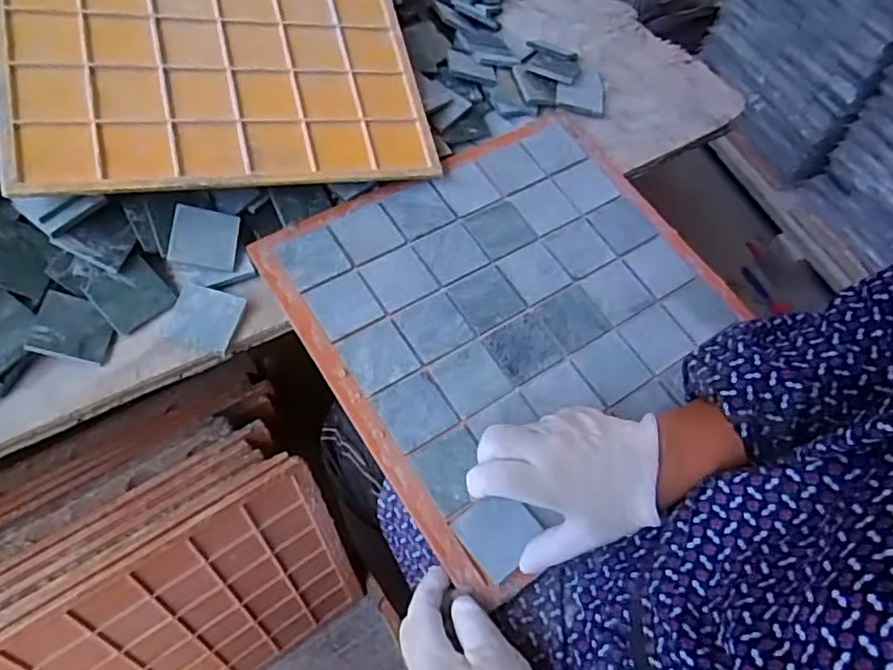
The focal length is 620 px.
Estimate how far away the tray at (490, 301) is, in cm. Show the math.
Opposite edges: (279, 230), (504, 579)
Physical size ≈ 34.6 cm
Size in pixels = √((504 - 279)² + (579 - 230)²) = 415 px
Depth = focal length · physical size / size in pixels = 620 · 34.6 / 415 = 51.7 cm
